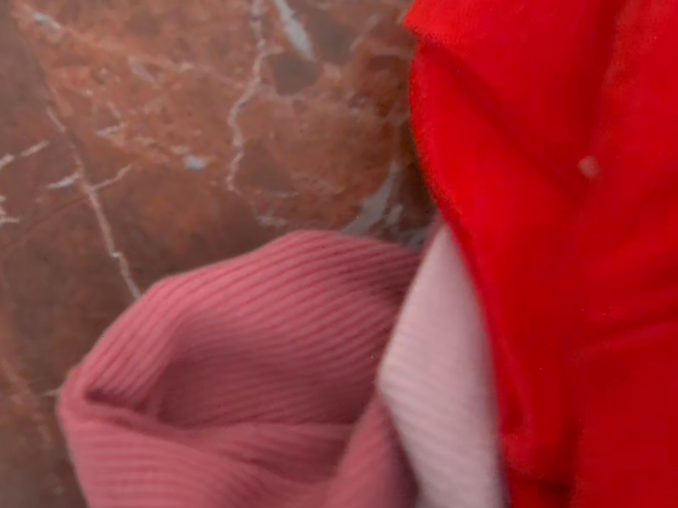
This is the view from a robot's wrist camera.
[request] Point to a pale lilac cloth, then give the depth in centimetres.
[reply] (x=445, y=434), 8.4 cm
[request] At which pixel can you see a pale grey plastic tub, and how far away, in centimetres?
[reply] I can't see the pale grey plastic tub here.
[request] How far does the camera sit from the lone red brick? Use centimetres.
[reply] This photo doesn't show any lone red brick.
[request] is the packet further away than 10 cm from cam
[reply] I'd need a view that shows the packet, and this one doesn't.
